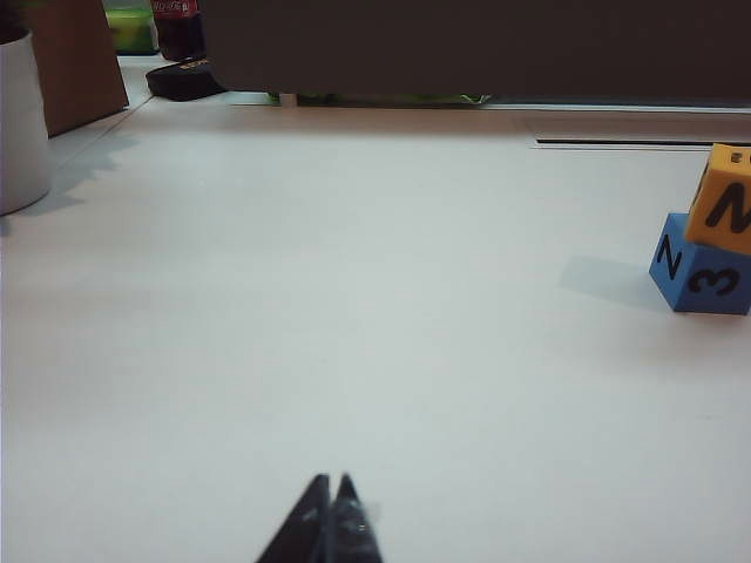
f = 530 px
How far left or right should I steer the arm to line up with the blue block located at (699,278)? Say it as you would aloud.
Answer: twenty-one centimetres right
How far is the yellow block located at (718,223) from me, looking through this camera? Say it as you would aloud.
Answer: thirty-three centimetres
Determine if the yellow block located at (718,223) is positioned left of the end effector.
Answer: nope
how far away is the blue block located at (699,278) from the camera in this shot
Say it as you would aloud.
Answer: thirty-five centimetres
